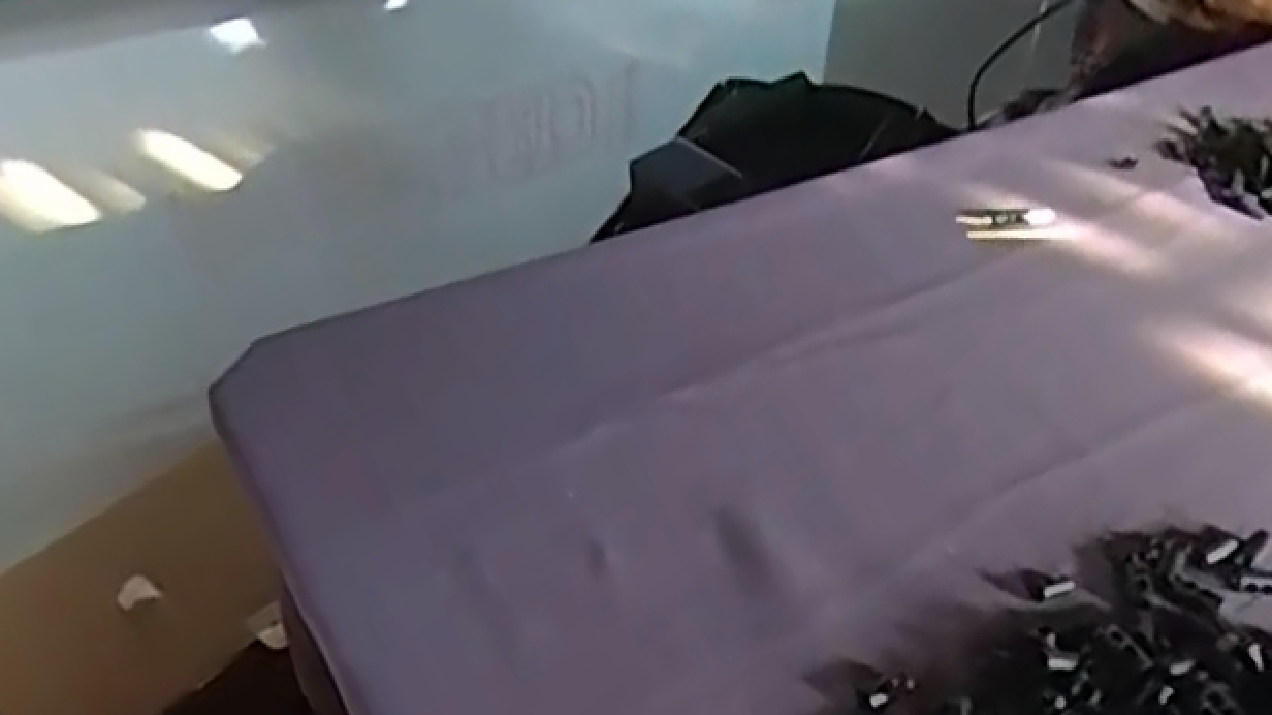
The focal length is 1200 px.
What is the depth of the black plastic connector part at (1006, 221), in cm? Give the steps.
Edges: (956, 221), (1057, 221)
Physical span ≈ 5.4 cm
Span in pixels = 1057 - 956 = 101 px
Depth = focal length × physical span / span in pixels = 1200 × 5.4 / 101 = 64.2 cm
